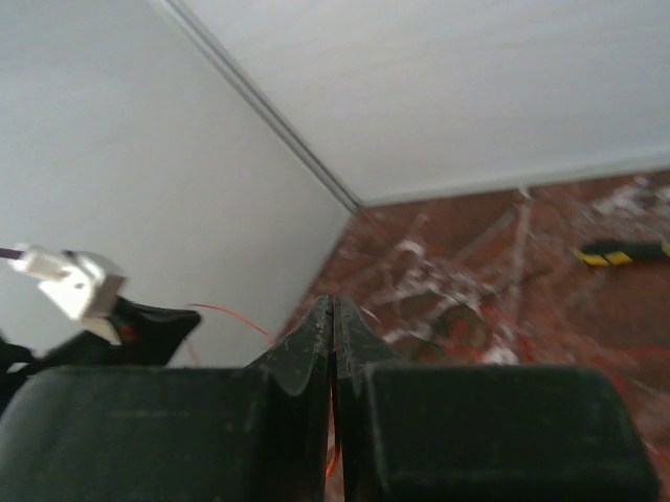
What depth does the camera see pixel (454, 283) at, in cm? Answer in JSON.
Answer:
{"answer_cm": 59.7}
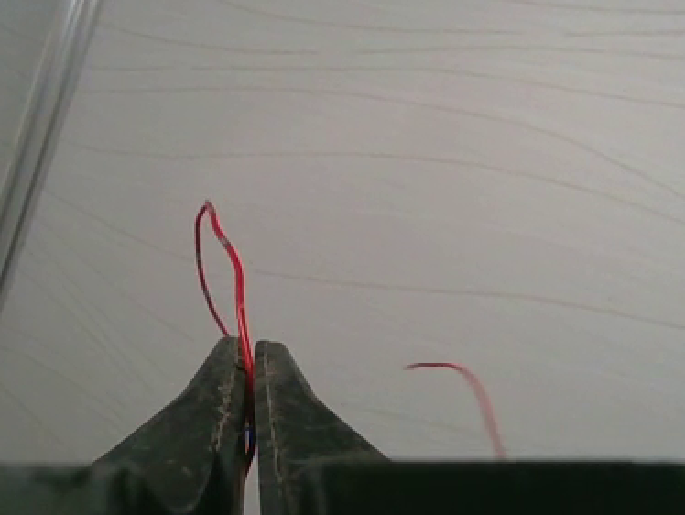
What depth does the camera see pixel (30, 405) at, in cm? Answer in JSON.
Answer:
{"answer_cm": 80.0}
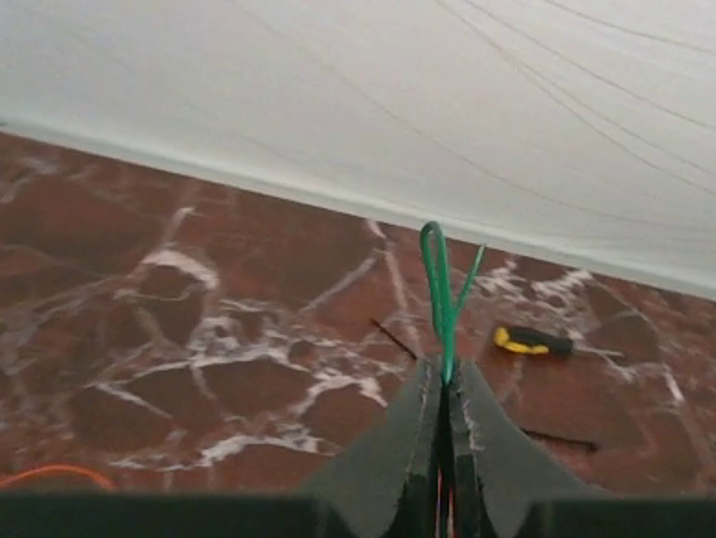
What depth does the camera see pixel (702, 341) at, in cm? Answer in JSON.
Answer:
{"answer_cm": 76.4}
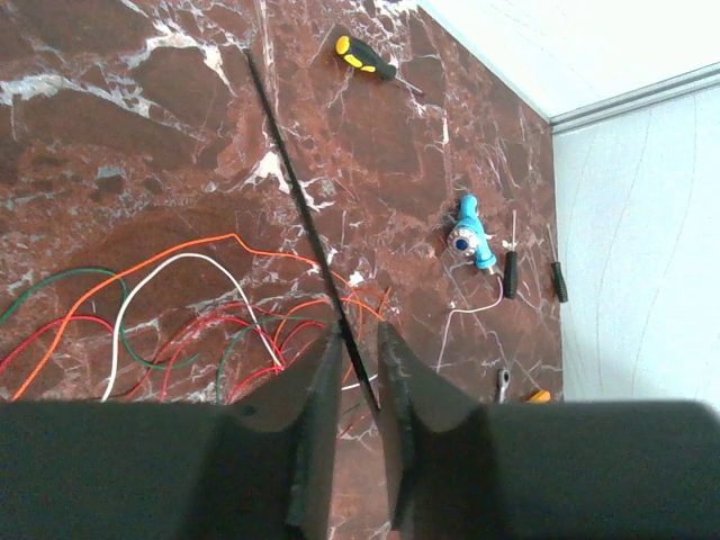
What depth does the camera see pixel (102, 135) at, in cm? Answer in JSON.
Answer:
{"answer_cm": 28.4}
